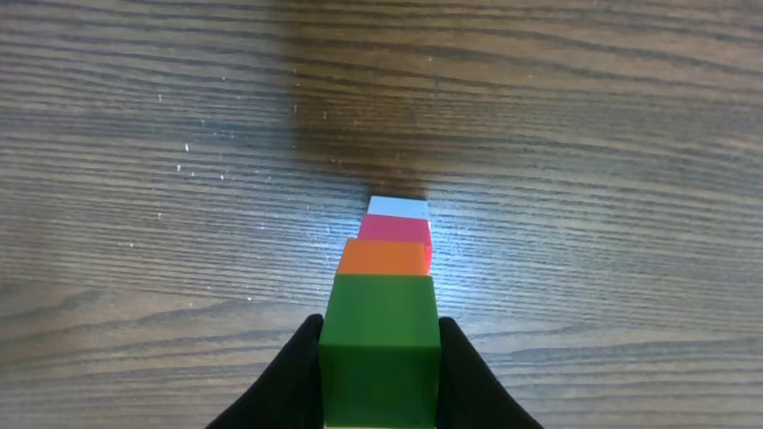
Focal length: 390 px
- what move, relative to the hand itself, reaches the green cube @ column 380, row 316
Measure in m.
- 0.000 metres right; 0.013 metres up; 0.006 metres back.
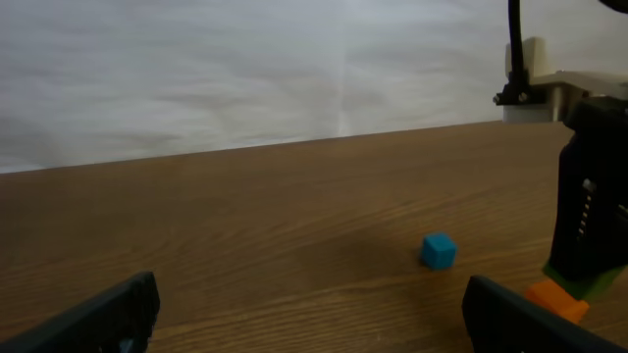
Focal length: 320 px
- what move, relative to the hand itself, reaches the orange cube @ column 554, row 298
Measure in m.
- 0.183 metres right; 0.117 metres down; 0.116 metres forward.
